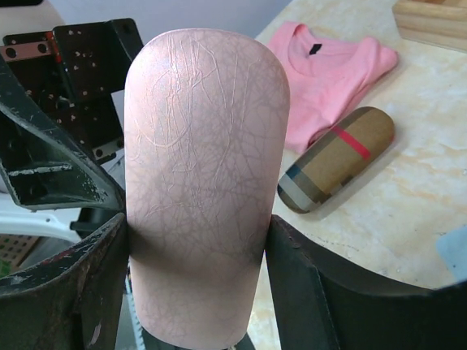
true width of the brown plaid case (mm): 63
distance the brown plaid case at x=361, y=137 to the light blue cleaning cloth at x=452, y=245 (mm): 142
closer: the light blue cleaning cloth or the brown plaid case: light blue cleaning cloth
the brown plaid case end-to-end length (mm): 156
